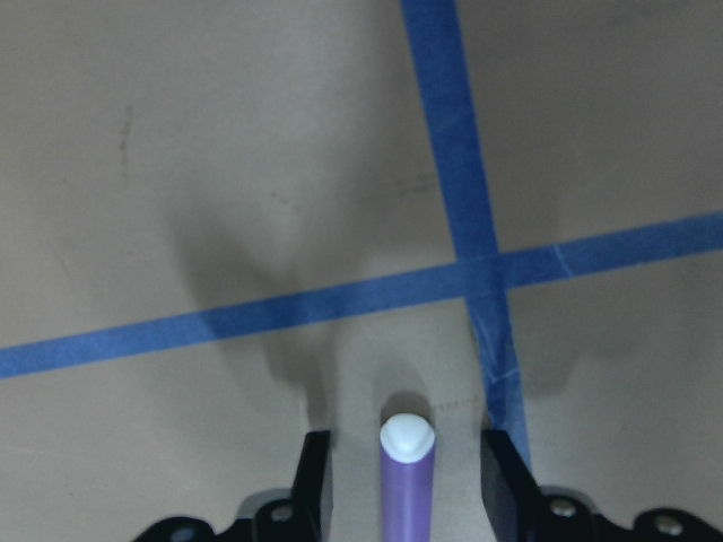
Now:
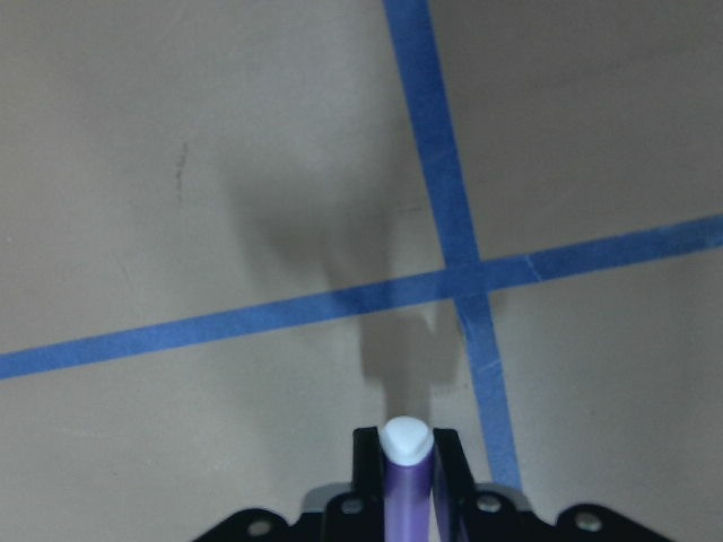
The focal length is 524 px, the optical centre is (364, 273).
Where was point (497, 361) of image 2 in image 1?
[515, 371]
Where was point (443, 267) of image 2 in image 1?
[453, 260]
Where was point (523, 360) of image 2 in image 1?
[546, 369]
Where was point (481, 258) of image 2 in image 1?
[500, 249]
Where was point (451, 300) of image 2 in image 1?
[461, 300]
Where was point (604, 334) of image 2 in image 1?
[644, 339]
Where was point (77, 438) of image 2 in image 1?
[24, 456]
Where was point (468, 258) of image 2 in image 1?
[484, 249]
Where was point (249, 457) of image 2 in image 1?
[224, 477]
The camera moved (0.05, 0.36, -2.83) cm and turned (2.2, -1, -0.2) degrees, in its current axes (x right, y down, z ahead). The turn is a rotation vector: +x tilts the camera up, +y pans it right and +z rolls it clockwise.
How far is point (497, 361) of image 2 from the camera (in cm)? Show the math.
Match in image 1: (515, 371)
Lens distortion: small
With the camera's turn undone = (515, 371) rotated by (-2.2, 1, 0.2) degrees = (526, 393)
Parallax in y = 393 - 361 = 32 px
Pixels from centre = 393 - 273 = 120 px
Depth = (focal length * move down - pixels from centre * move ahead) / parallax = (524 * 0.36 - 120 * (-2.83)) / 32 = (188.64 - (-339.6)) / 32 = 528.24 / 32 = 16.5 cm
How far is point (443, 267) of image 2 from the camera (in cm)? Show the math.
Match in image 1: (453, 260)
Lens distortion: small
With the camera's turn undone = (453, 260) rotated by (-2.2, 1, 0.2) degrees = (462, 280)
Parallax in x = 462 - 443 = 19 px
Pixels from centre = 462 - 364 = 98 px
Depth = (focal length * move right - pixels from centre * move ahead) / parallax = (524 * 0.05 - 98 * (-2.83)) / 19 = (26.2 - (-277.34)) / 19 = 303.54 / 19 = 16.0 cm
